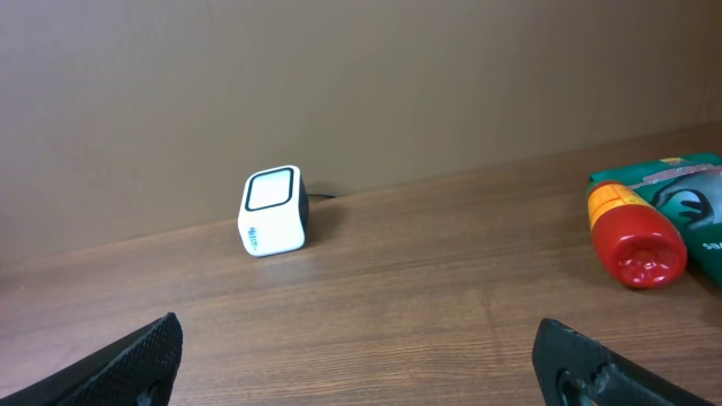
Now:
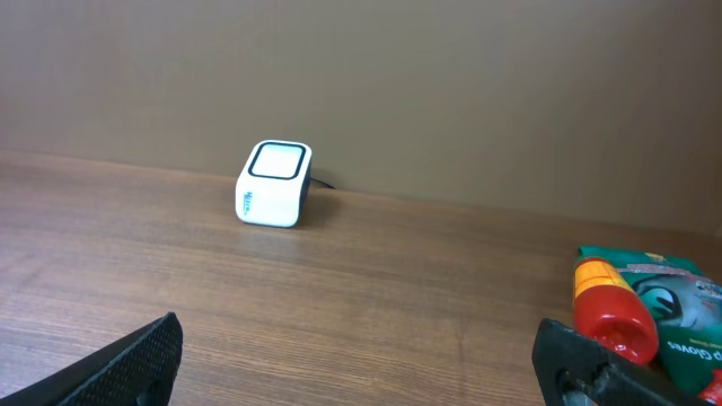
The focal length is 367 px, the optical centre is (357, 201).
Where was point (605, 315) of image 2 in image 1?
[623, 237]
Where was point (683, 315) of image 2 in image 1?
[713, 211]
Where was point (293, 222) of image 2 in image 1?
[302, 242]
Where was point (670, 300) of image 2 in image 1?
[696, 200]
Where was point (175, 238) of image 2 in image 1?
[197, 292]
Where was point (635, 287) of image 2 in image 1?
[656, 198]
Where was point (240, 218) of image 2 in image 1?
[252, 254]
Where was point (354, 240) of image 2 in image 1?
[364, 241]
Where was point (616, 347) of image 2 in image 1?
[644, 268]
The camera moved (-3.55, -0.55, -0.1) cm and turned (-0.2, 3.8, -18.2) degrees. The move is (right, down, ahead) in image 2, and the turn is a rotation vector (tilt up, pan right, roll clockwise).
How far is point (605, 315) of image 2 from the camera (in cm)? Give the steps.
Same point in image 1: (623, 237)
Lens distortion: small
With the camera's turn undone = (623, 237) rotated by (0.2, -3.8, 18.2) degrees = (565, 308)
Shift in x = 565 - 605 = -40 px
Pixels from centre = 565 - 357 = 208 px
Depth = (focal length * move right - pixels from centre * move ahead) / shift = (367 * (-3.55) - 208 * (-0.1)) / (-40) = (-1302.85 - (-20.8)) / (-40) = -1282.05 / (-40) = 32.1 cm
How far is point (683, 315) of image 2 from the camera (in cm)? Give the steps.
Same point in image 1: (713, 211)
Lens distortion: small
With the camera's turn undone = (713, 211) rotated by (0.2, -3.8, 18.2) degrees = (650, 310)
Shift in x = 650 - 683 = -33 px
Pixels from centre = 650 - 357 = 293 px
Depth = (focal length * move right - pixels from centre * move ahead) / shift = (367 * (-3.55) - 293 * (-0.1)) / (-33) = (-1302.85 - (-29.3)) / (-33) = -1273.55 / (-33) = 38.6 cm
